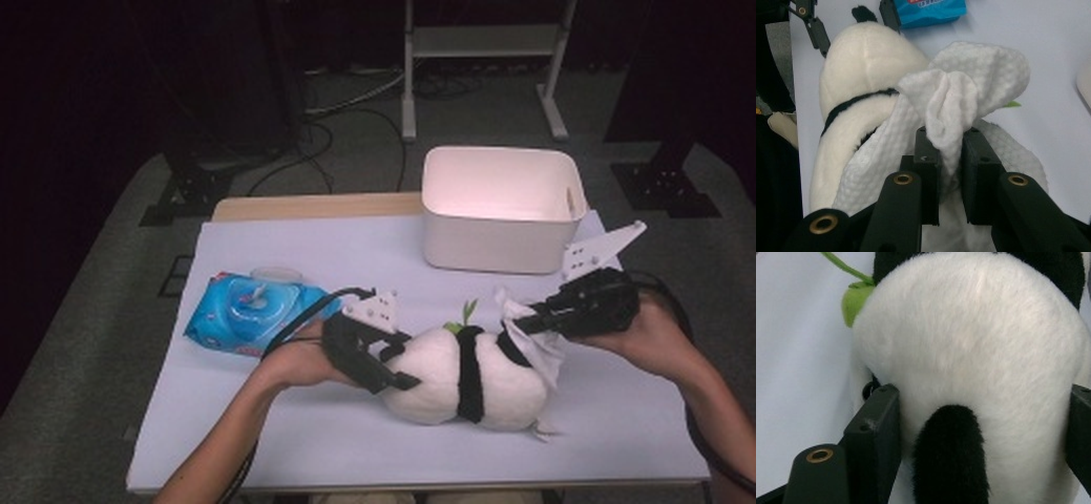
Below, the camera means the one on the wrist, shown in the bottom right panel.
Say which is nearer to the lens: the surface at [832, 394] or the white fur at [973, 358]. The white fur at [973, 358].
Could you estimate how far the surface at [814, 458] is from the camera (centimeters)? 6.7 cm.
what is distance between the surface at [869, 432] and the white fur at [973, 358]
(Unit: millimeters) 33 mm.
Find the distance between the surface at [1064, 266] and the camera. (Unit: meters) 0.103 m.
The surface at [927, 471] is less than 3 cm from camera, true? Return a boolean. False
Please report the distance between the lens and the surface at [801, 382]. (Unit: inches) 9.2 in.
